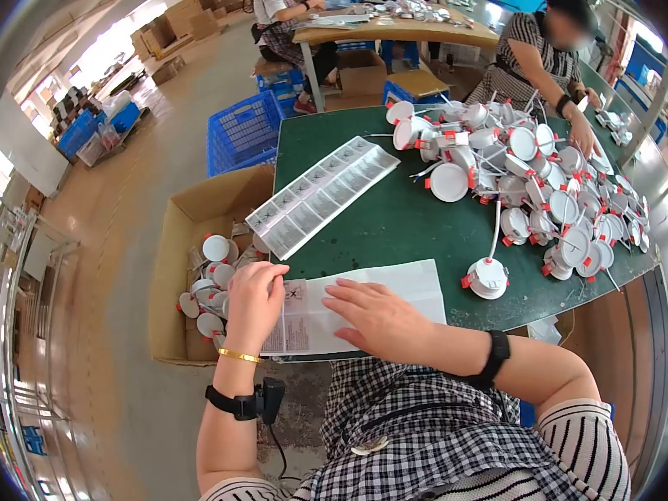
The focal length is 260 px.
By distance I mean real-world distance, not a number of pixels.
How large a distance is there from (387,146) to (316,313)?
0.383 meters

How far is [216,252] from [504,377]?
25.97 inches

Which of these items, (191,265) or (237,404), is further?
(191,265)

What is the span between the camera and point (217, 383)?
0.273 metres

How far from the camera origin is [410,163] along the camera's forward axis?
50.1cm

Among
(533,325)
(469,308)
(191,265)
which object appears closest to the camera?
(469,308)

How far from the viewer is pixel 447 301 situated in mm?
376

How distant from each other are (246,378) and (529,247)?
522mm

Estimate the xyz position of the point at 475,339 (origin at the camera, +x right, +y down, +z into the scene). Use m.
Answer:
(0.160, 0.100, 0.245)

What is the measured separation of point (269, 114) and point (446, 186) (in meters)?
1.519

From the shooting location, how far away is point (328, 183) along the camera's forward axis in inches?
19.54

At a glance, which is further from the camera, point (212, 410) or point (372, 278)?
point (372, 278)

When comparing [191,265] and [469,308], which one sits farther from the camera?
[191,265]

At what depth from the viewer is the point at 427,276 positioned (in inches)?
15.33

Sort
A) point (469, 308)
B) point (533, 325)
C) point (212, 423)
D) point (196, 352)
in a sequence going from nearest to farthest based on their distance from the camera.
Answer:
point (212, 423) → point (469, 308) → point (196, 352) → point (533, 325)

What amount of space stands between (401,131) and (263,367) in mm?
1088

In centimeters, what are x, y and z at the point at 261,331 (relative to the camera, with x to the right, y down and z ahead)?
(-9.3, 10.4, 30.9)

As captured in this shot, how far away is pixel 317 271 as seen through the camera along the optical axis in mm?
427

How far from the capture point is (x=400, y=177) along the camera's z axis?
489 mm

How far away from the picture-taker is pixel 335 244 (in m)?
0.445

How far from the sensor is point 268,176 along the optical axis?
64.2 centimetres

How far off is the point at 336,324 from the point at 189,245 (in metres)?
0.561

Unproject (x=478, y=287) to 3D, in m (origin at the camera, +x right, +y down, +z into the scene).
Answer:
(0.229, 0.058, 0.357)
